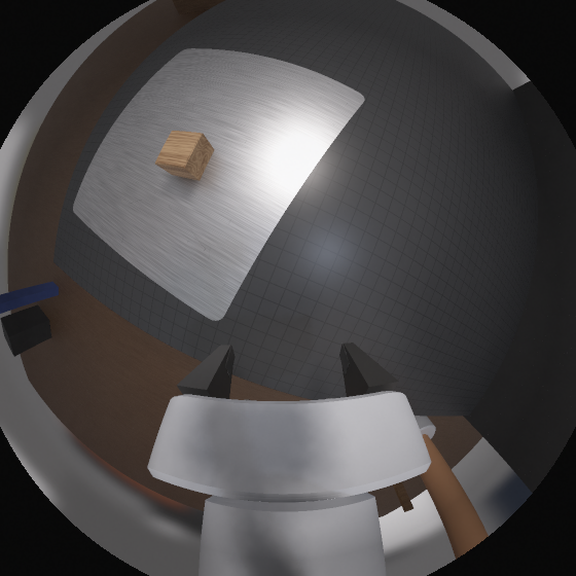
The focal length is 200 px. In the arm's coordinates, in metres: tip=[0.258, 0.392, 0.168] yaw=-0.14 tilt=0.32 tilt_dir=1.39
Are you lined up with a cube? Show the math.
Cube: pixel (185, 154)
Going straight down, the gripper lands at: (285, 316)
Offset right in the picture ≈ -0.087 m
Offset up in the picture ≈ 0.159 m
Picture right, in the arm's axes = (cos(yaw), sin(yaw)) = (cos(-0.14), sin(-0.14)) = (0.990, -0.140)
Picture up, in the arm's axes = (-sin(yaw), cos(yaw)) = (0.140, 0.990)
Move = offset right × picture right + offset up × picture up = -0.087 × (0.990, -0.140) + 0.159 × (0.140, 0.990) = (-0.064, 0.170) m
Goal = tip + move = (0.258, 0.392) + (-0.064, 0.170) = (0.194, 0.562) m
Distance to move = √((-0.064)² + 0.170²) = 0.182 m
Lined up (within 0.02 m)? 0.182 ≥ 0.02, so no
